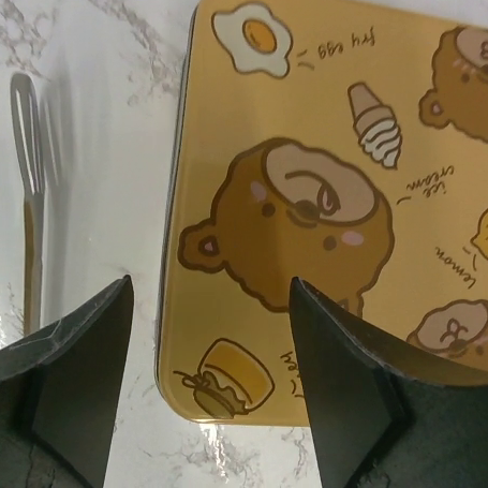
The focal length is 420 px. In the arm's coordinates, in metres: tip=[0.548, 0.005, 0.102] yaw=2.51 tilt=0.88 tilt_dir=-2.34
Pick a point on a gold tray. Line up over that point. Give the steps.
Gold tray: at (368, 149)
Going straight down, the gripper lands at: (202, 283)
Offset right in the image ≈ 0.072 m
Offset up in the image ≈ 0.055 m
Image right, in the arm's axes = (cos(yaw), sin(yaw)) = (cos(2.51), sin(2.51)) = (-0.807, 0.590)
Image up, in the arm's axes = (-sin(yaw), cos(yaw)) = (-0.590, -0.807)
Move = offset right · image right + offset up · image up = 0.072 · (-0.807, 0.590) + 0.055 · (-0.590, -0.807) = (-0.091, -0.002) m
New position = tip + move = (0.548, 0.005) + (-0.091, -0.002) = (0.457, 0.003) m
Length of the move = √((-0.091)² + (-0.002)²) = 0.091 m
Lined up to begin with (within 0.02 m)? 0.091 ≥ 0.02, so no
